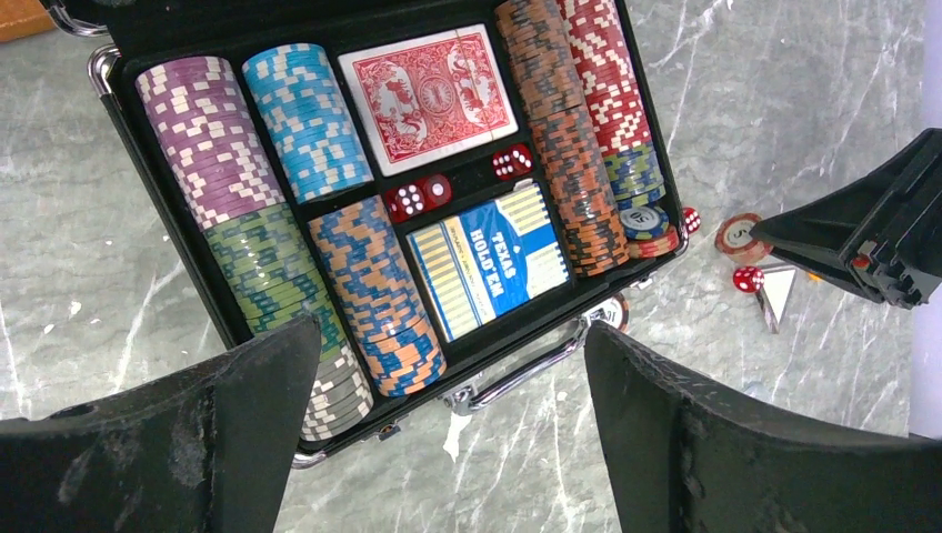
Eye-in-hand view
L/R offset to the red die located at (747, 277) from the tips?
243 millimeters to the right
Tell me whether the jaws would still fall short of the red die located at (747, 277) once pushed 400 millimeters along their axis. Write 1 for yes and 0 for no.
0
